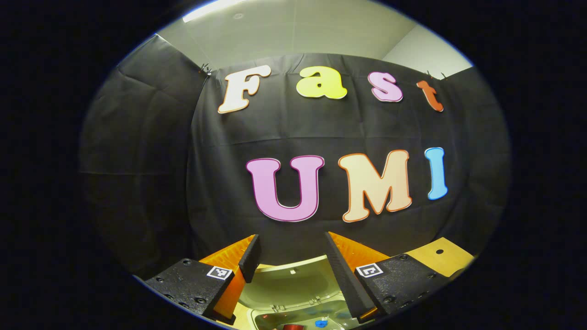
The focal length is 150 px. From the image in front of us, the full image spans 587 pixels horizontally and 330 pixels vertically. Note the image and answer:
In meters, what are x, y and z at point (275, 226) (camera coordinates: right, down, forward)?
(-0.067, 0.262, 0.547)

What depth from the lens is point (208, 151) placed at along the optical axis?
1.901 ft

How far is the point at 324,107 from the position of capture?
52.4cm

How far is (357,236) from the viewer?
1.678 feet

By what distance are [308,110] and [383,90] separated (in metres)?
0.405

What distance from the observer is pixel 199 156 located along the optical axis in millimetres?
585

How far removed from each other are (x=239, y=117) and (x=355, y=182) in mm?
553

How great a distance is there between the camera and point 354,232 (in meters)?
0.512

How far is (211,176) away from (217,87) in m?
0.530

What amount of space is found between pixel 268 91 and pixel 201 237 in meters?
0.886

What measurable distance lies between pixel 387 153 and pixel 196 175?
83.9 centimetres

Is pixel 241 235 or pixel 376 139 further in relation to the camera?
pixel 241 235

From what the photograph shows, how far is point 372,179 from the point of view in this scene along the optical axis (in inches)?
19.71

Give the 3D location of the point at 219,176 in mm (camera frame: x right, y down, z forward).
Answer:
(-312, 38, 573)

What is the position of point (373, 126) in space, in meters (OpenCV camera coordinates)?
(0.324, -0.195, 0.506)

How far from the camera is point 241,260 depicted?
0.252 feet

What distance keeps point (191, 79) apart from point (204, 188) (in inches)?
26.60

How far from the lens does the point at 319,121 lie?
524 mm

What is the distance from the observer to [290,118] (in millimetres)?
534
